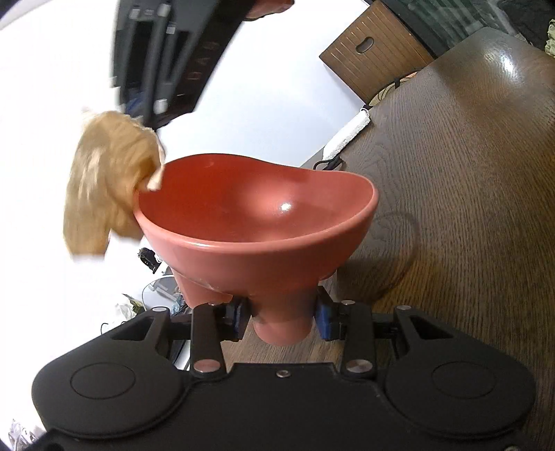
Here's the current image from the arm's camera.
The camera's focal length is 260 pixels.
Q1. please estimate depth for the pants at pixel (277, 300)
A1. I don't see the pants anywhere in the frame.

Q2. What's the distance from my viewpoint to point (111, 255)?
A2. 0.619 metres

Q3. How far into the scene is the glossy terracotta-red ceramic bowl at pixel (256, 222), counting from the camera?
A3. 0.203 metres

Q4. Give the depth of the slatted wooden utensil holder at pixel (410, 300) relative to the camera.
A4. This photo doesn't show any slatted wooden utensil holder.

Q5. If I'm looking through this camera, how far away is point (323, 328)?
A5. 0.106 metres

